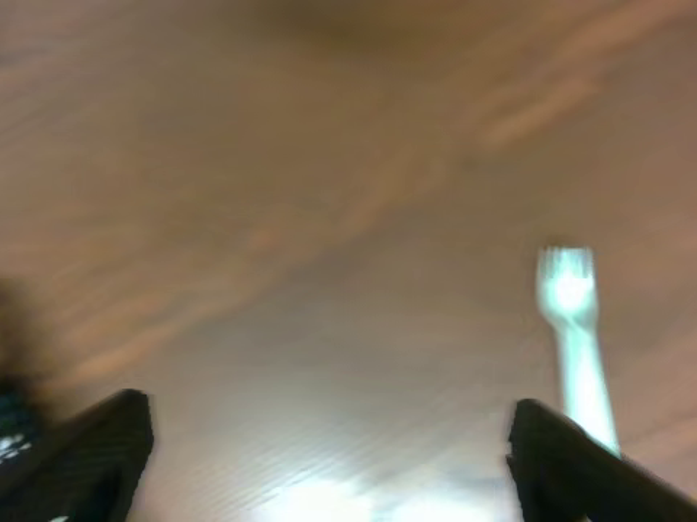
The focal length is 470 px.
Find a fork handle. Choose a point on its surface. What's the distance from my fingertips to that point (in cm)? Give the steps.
Where the fingertips would meet: at (325, 432), depth ≈ 9.5 cm
Fork handle: at (587, 405), depth ≈ 32.8 cm
Forward = object depth - fingertip depth = 32.8 - 9.5 = 23.3 cm
Right of the fingertips ≈ 18.3 cm
Down from the fingertips ≈ 6.8 cm
Distance = sqrt(forward^2 + right^2 + down^2) = sqrt(23.3^2 + 18.3^2 + 6.8^2) = 30.4 cm
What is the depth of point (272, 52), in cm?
33.9
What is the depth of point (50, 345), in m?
0.35
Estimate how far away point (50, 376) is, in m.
0.35
